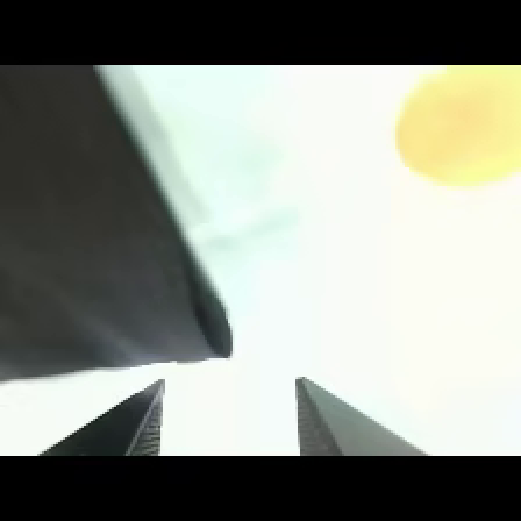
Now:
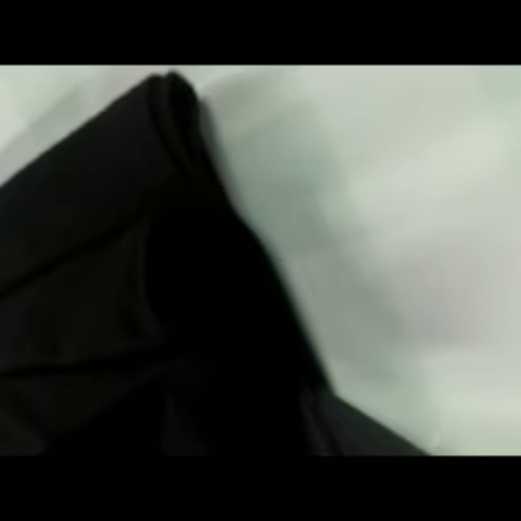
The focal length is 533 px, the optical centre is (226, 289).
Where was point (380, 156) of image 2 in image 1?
out of view
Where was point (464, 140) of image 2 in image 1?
out of view
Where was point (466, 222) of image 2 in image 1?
out of view
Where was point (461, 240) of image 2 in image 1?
out of view
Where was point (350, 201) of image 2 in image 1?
out of view
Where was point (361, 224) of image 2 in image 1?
out of view
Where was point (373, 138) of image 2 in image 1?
out of view
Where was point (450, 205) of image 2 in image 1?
out of view
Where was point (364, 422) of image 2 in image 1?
on the gripper
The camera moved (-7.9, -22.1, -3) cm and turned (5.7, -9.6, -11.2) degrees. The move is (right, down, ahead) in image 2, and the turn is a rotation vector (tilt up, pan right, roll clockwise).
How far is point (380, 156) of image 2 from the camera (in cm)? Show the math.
Match in image 1: out of view, so can't triangulate
Depth ≈ 15.3 cm
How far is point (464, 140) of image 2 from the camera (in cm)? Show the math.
Match in image 1: out of view, so can't triangulate
Depth ≈ 13.8 cm
